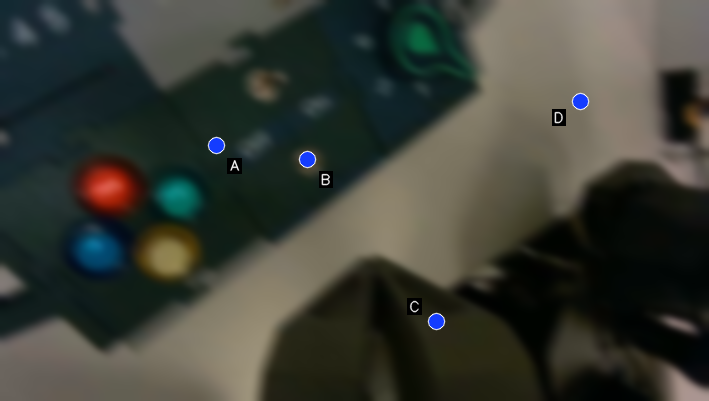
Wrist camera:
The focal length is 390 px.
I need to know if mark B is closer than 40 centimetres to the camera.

Yes.

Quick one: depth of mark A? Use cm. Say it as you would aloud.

Twenty-two centimetres.

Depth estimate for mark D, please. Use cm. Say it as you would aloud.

Forty-nine centimetres.

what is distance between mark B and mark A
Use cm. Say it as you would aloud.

Six centimetres.

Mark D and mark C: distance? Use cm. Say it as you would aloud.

Fifty-one centimetres.

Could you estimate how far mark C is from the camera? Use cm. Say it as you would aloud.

Nine centimetres.

